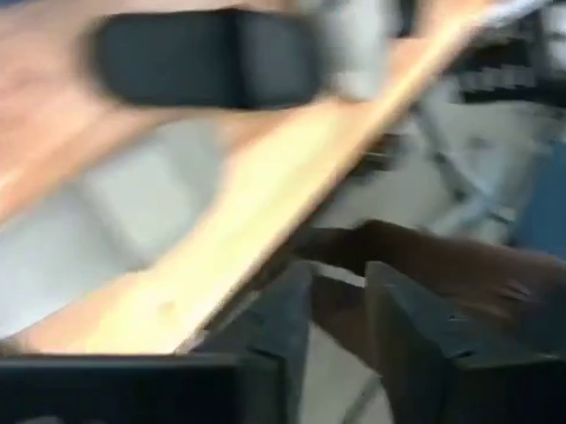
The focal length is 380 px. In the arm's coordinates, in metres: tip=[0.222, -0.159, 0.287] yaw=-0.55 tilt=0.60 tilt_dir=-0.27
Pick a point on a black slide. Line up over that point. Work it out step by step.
Black slide: at (225, 58)
Going straight down, the gripper lands at: (154, 189)
Error right in the image ~ 0.075 m
Error up in the image ~ 0.114 m
Image right, in the arm's axes = (cos(yaw), sin(yaw)) = (cos(-0.55), sin(-0.55)) = (0.853, -0.523)
Image up, in the arm's axes = (-sin(yaw), cos(yaw)) = (0.523, 0.853)
Move = error right * image right + error up * image up = 0.075 * (0.853, -0.523) + 0.114 * (0.523, 0.853) = (0.124, 0.058) m
Target = tip + move = (0.222, -0.159) + (0.124, 0.058) = (0.346, -0.101) m
Length of the move = sqrt(0.124**2 + 0.058**2) = 0.137 m
Lined up to begin with (within 0.02 m)? 0.137 >= 0.02, so no
